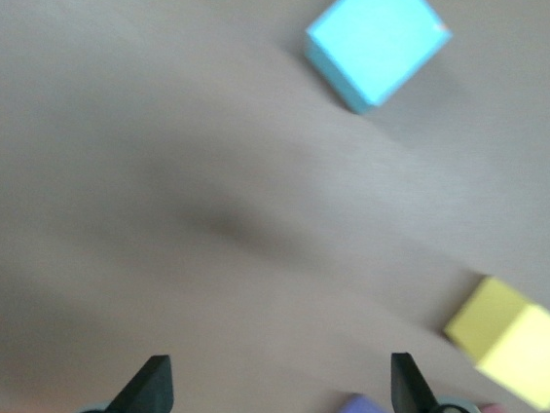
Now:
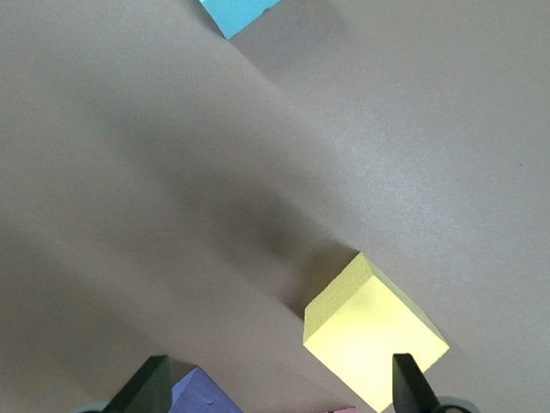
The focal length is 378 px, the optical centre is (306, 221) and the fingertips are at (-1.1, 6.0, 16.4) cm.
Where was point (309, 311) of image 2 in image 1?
[457, 330]
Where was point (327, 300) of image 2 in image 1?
[479, 321]
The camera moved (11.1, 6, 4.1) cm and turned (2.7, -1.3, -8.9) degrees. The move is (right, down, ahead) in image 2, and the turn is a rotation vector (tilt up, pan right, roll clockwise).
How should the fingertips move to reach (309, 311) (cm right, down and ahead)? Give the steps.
In image 1: (457, 330)
Lens distortion: small
Without the rotation = (457, 330) rotated by (-2.7, 1.3, 8.9) degrees = (449, 374)
Disparity in x = 449 - 309 = 140 px
Pixels from centre = 449 - 306 = 143 px
Depth = (focal length * move right - pixels from centre * move ahead) / disparity = (378 * 11.1 - 143 * 4.1) / 140 = (4195.8 - 586.3) / 140 = 3609.5 / 140 = 25.8 cm
Right of the camera = (x - centre x) * depth / focal length = (309 - 306) * 25.8 / 378 = 0.2 cm
Down from the camera = (y - centre y) * depth / focal length = (311 - 221) * 25.8 / 378 = 6.1 cm
From the fingertips = (right, down, depth) - fingertips = (0.2, 6.1, 25.8) - (-1.1, 6.0, 16.4) = (1.3, 0.1, 9.4) cm
Between the fingers? no
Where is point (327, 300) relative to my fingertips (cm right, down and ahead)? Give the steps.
In image 1: (479, 321)
Lens distortion: small
Without the rotation = (479, 321) rotated by (-2.7, 1.3, 8.9) degrees = (473, 368)
Disparity in x = 473 - 327 = 146 px
Pixels from centre = 473 - 306 = 167 px
Depth = (focal length * move right - pixels from centre * move ahead) / disparity = (378 * 11.1 - 167 * 4.1) / 146 = (4195.8 - 684.7) / 146 = 3511.1 / 146 = 24.0 cm
Right of the camera = (x - centre x) * depth / focal length = (327 - 306) * 24.0 / 378 = 1.3 cm
Down from the camera = (y - centre y) * depth / focal length = (300 - 221) * 24.0 / 378 = 5.0 cm
From the fingertips = (right, down, depth) - fingertips = (1.3, 5.0, 24.0) - (-1.1, 6.0, 16.4) = (2.4, -1.0, 7.6) cm
Between the fingers? no
